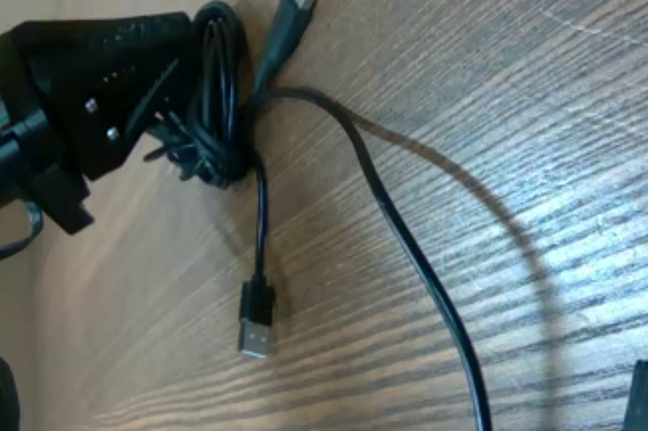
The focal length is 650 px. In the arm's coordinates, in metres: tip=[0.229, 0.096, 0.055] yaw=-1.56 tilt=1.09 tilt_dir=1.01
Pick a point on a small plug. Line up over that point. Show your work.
Small plug: at (255, 292)
Spot straight below the gripper: (621, 340)
Gap right in the picture ≈ -0.165 m
Gap up in the picture ≈ -0.009 m (as if seen from straight overhead; perspective puts the point's pixel above the landing spot)
Picture right, in the arm's axes = (cos(yaw), sin(yaw)) = (cos(-1.56), sin(-1.56)) = (0.011, -1.000)
Picture up, in the arm's axes = (-sin(yaw), cos(yaw)) = (1.000, 0.011)
Move = gap right · picture right + gap up · picture up = -0.165 · (0.011, -1.000) + (-0.009) · (1.000, 0.011) = (-0.011, 0.165) m
New position = tip + move = (0.229, 0.096) + (-0.011, 0.165) = (0.218, 0.261) m
Length of the move = √((-0.011)² + 0.165²) = 0.165 m
Lined up to begin with (within 0.02 m)? 0.165 ≥ 0.02, so no
